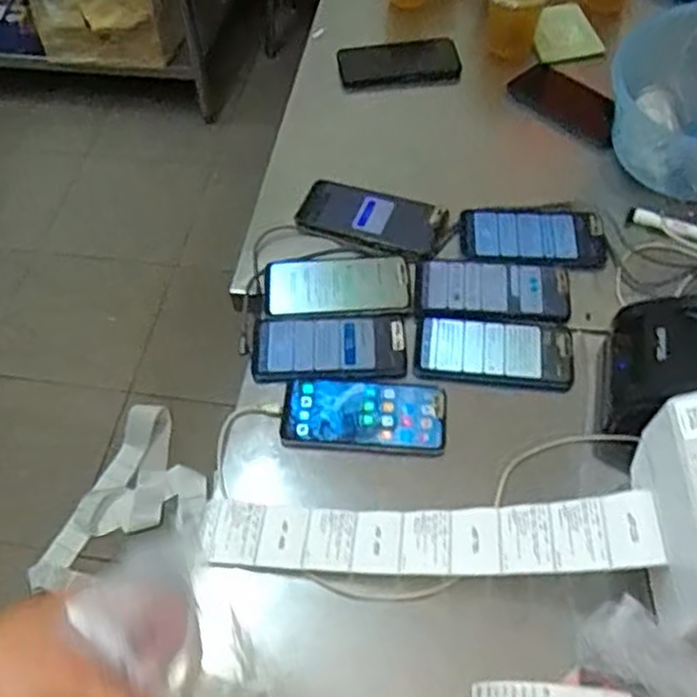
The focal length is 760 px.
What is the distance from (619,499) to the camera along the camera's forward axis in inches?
24.98

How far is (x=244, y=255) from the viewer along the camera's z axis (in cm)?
87.4

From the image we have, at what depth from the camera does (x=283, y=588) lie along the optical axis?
0.67m

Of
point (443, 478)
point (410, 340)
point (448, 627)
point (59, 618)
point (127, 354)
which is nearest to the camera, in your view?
point (59, 618)

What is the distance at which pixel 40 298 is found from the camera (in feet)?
6.42

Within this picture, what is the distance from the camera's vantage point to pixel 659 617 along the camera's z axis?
1.911ft

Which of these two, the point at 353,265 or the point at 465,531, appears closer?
the point at 465,531

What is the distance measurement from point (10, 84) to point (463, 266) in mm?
2074

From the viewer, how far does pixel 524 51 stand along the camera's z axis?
40.97 inches

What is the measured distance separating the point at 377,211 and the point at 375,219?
1.1 centimetres

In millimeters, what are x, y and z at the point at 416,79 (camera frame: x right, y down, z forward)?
(94, -373, 1059)

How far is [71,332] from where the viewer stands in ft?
6.35

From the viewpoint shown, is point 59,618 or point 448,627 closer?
point 59,618

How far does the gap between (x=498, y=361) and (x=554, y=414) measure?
3.08 inches

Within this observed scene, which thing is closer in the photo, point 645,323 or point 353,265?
point 645,323

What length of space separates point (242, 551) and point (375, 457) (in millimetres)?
153

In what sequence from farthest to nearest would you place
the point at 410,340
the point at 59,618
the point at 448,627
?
the point at 410,340 > the point at 448,627 > the point at 59,618

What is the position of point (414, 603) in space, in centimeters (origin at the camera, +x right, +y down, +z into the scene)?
(5.7, 22.0, 65.9)

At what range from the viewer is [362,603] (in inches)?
26.12

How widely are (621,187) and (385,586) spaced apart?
0.57 m

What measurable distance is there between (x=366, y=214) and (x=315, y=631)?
467 millimetres

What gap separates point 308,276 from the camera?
2.783ft

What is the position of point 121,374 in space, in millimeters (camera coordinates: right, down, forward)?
(-561, 65, 1864)
